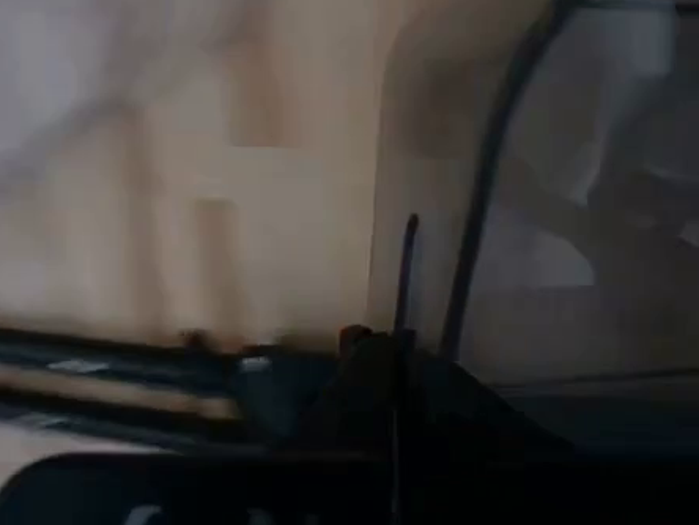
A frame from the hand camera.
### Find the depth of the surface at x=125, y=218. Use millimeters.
~299 mm

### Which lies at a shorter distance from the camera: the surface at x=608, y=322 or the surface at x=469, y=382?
the surface at x=469, y=382

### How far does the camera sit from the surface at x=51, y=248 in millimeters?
~321 mm

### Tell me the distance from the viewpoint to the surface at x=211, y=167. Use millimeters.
~274 mm

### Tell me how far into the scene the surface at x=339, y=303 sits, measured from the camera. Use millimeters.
~292 mm

